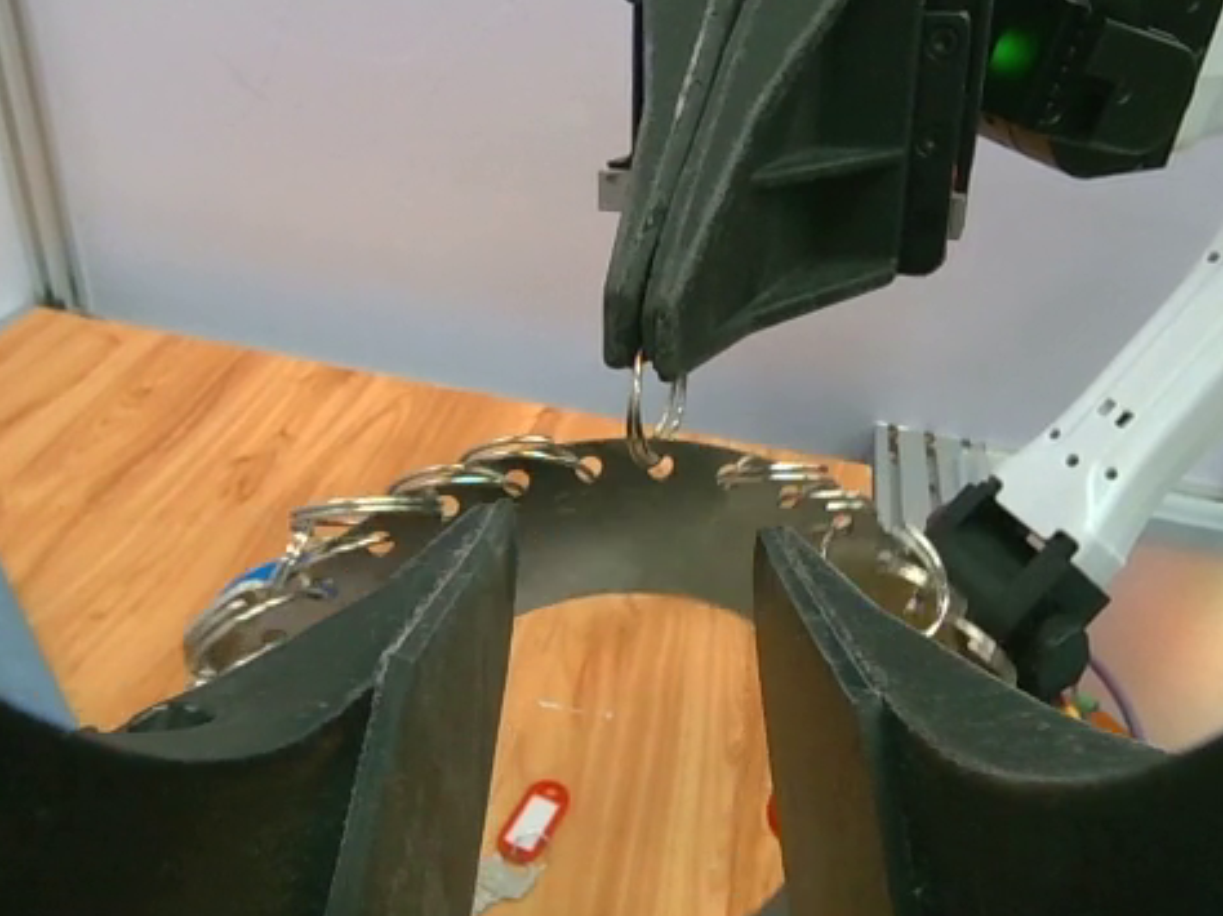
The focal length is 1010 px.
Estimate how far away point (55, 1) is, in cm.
77.0
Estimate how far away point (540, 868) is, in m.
0.469
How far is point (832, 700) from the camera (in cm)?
9.0
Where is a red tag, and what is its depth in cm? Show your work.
Pixel: (540, 814)
Edge pixels: (511, 860), (554, 783)
Span in pixels = sqrt((554 - 511)**2 + (860 - 783)**2) = 88 px
True span ~ 4.3 cm
Depth = focal length * true span / span in pixels = 1010 * 4.3 / 88 = 49.4 cm
